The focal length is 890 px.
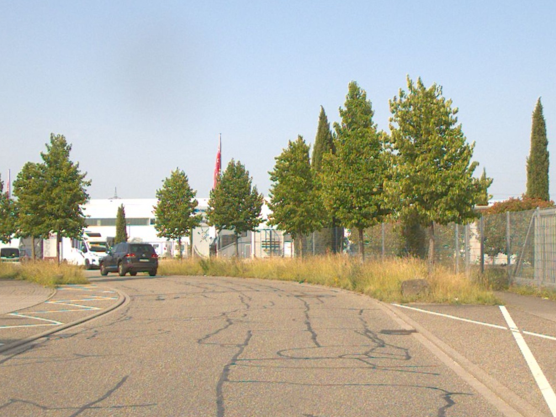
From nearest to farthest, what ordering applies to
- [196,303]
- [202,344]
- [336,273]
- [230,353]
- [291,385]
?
[291,385], [230,353], [202,344], [196,303], [336,273]

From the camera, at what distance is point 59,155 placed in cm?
3762

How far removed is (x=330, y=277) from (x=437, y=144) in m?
9.52

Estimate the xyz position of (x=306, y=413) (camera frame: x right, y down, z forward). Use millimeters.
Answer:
(251, 1763, 7974)

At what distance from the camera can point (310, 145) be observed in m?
38.8

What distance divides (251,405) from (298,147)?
30234 mm

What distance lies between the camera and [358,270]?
2698 cm

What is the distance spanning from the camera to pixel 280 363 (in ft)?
37.1

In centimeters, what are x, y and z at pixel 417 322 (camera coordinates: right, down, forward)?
(259, 202, 1641)

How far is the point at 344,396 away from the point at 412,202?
14600 mm

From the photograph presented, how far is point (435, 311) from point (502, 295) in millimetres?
4222

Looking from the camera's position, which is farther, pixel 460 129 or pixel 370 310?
pixel 460 129

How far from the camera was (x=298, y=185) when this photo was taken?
37.9 m

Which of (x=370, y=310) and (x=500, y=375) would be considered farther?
(x=370, y=310)

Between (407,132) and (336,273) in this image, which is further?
(336,273)

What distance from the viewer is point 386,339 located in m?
13.8

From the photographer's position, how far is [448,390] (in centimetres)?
929

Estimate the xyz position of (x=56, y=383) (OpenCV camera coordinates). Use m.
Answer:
(-2.52, 1.89, 10.14)

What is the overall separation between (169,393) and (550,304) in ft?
39.5

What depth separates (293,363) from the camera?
11.3m

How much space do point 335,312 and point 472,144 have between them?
21.3 ft

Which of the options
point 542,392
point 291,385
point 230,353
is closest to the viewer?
point 542,392

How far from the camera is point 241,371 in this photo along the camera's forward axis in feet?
34.6
